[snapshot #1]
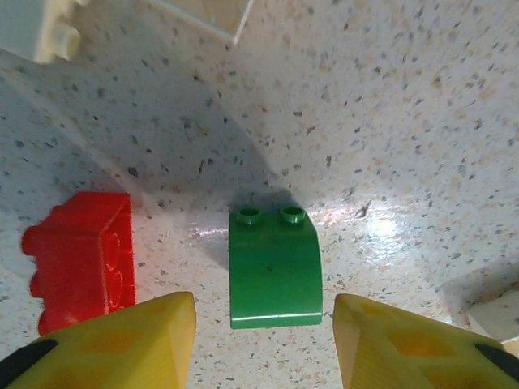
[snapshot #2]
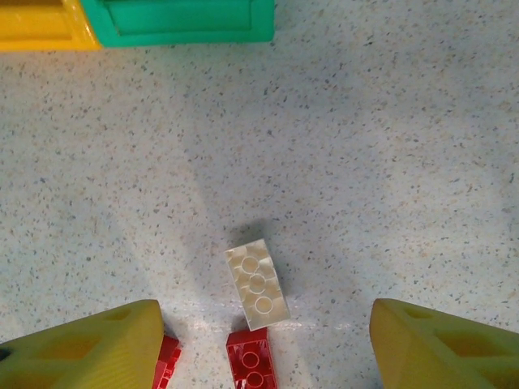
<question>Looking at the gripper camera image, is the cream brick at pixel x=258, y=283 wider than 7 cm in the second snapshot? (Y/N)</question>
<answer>N.</answer>
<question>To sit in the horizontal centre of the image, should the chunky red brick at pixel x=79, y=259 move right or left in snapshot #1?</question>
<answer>Right.</answer>
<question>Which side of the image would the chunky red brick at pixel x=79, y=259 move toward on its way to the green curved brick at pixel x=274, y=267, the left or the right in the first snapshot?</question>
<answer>Right.</answer>
